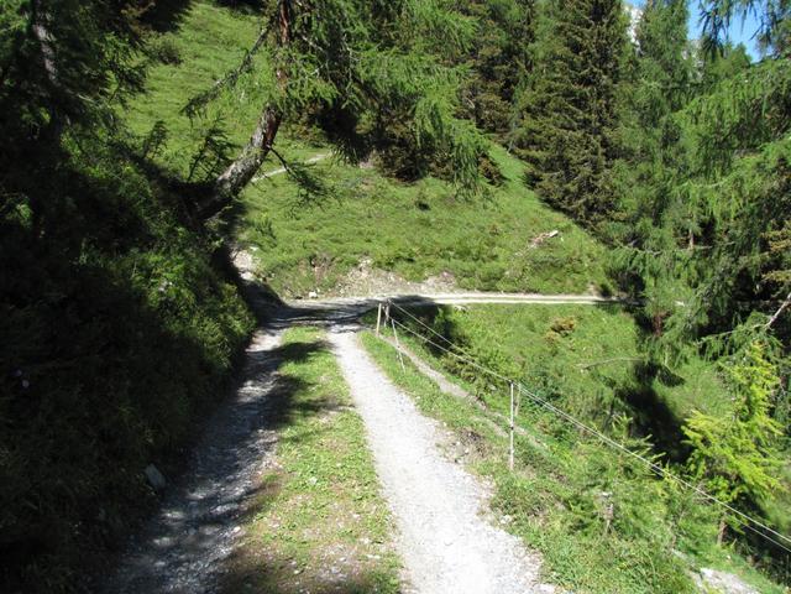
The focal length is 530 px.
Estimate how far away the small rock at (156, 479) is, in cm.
629.7
